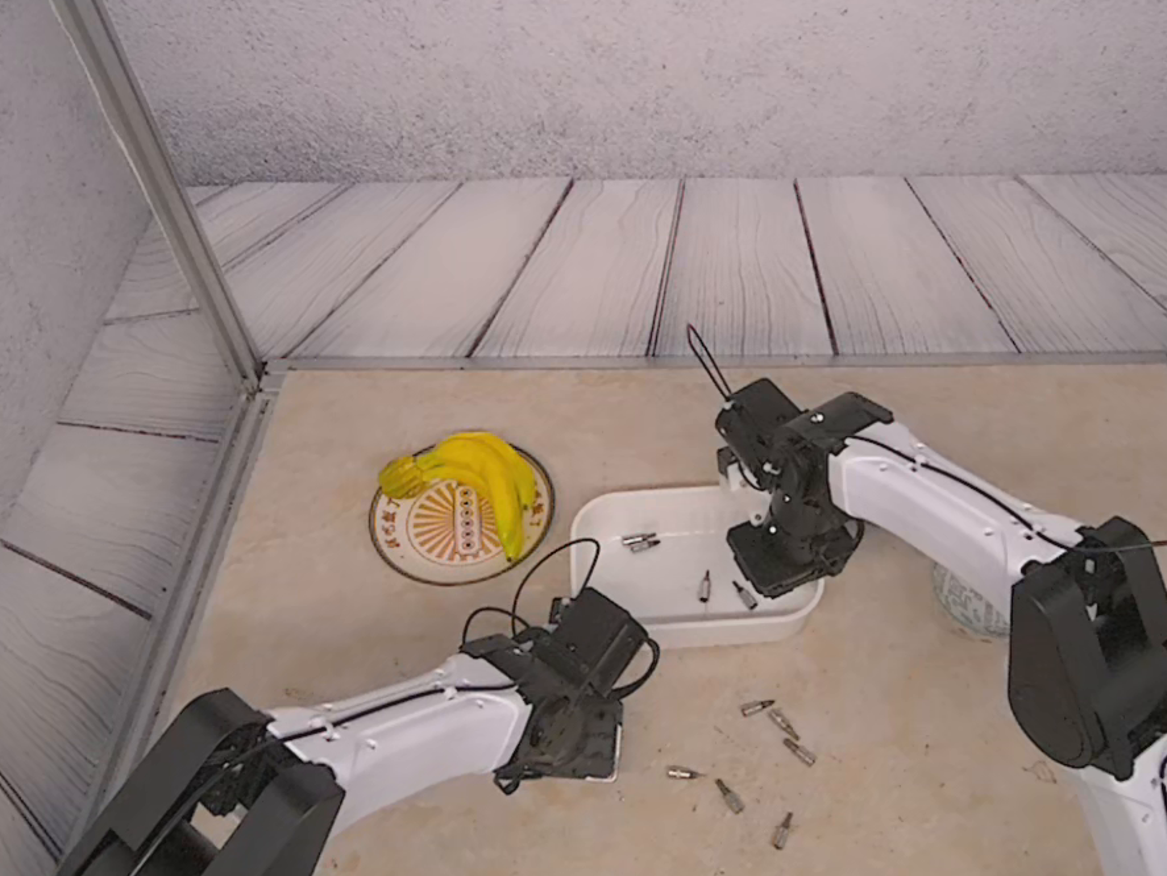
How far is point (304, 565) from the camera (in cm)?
105.3
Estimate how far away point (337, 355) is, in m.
1.27
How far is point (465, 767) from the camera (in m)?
0.60
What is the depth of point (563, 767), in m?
0.79
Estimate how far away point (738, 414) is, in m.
0.82
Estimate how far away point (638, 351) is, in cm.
126.1
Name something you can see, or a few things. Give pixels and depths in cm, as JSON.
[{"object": "yellow banana bunch", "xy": [507, 481], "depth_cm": 103.3}, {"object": "chrome bit upper pair", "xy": [804, 754], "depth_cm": 90.3}, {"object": "patterned round plate", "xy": [445, 534], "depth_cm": 106.4}]
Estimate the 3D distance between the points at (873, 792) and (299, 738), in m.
0.57
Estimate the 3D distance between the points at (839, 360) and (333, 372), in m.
0.64
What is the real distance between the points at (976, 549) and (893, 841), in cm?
37.6
